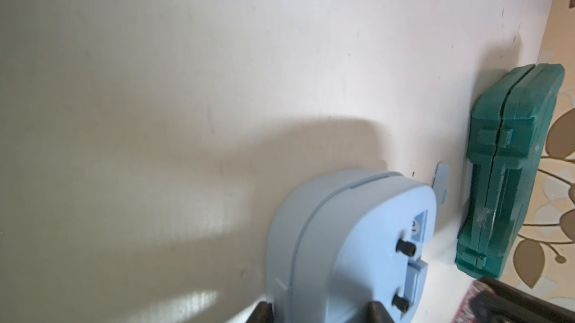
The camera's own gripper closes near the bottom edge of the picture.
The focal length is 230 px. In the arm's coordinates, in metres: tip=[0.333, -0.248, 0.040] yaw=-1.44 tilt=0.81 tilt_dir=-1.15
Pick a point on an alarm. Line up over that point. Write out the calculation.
Alarm: at (329, 234)
Going straight down, the gripper lands at: (320, 313)
Error right in the picture ~ -0.001 m
Error up in the picture ~ 0.036 m
Picture right, in the arm's axes = (cos(yaw), sin(yaw)) = (cos(-1.44), sin(-1.44)) = (0.130, -0.991)
Picture up, in the arm's axes = (-sin(yaw), cos(yaw)) = (0.991, 0.130)
Move = error right * picture right + error up * picture up = -0.001 * (0.130, -0.991) + 0.036 * (0.991, 0.130) = (0.036, 0.006) m
New position = tip + move = (0.333, -0.248) + (0.036, 0.006) = (0.369, -0.242) m
Distance to move = sqrt(0.036**2 + 0.006**2) = 0.036 m
Lined up already (within 0.02 m)? 0.036 >= 0.02, so no
